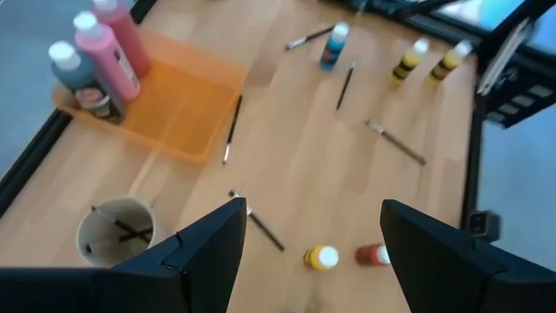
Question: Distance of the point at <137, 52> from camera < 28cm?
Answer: No.

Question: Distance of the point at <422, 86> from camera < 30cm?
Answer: No.

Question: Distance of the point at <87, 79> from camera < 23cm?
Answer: No.

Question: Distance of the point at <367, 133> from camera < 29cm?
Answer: No.

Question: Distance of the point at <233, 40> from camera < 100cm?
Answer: Yes.

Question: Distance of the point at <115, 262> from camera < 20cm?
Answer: No.

